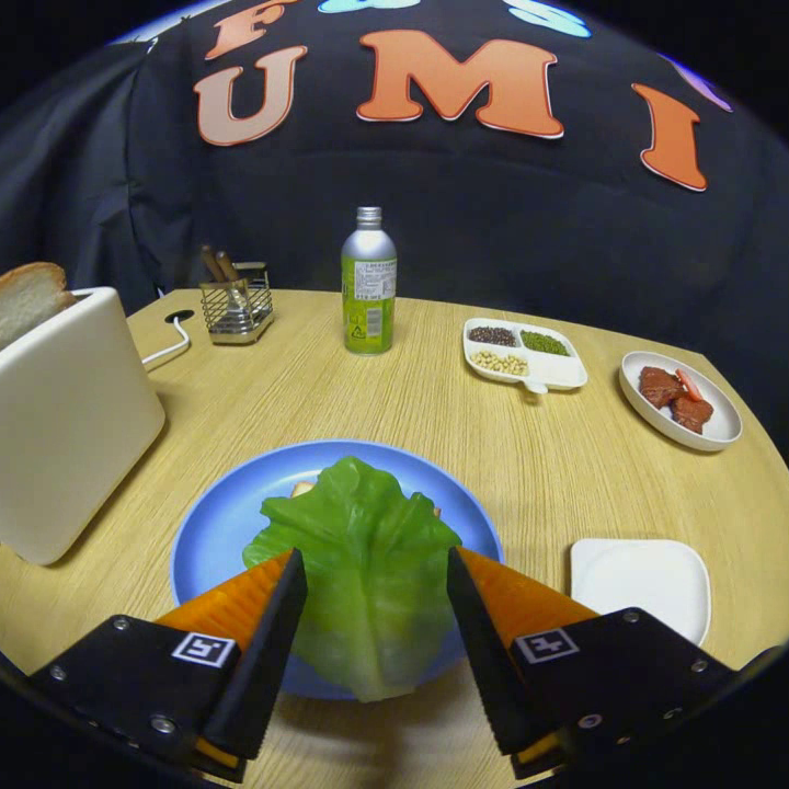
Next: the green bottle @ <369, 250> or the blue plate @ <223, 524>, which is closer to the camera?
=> The blue plate.
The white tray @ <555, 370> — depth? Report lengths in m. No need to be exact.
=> Around 0.40 m.
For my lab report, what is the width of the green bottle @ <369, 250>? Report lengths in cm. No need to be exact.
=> Around 6 cm.
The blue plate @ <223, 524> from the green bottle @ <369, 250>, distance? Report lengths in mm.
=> Around 338 mm.
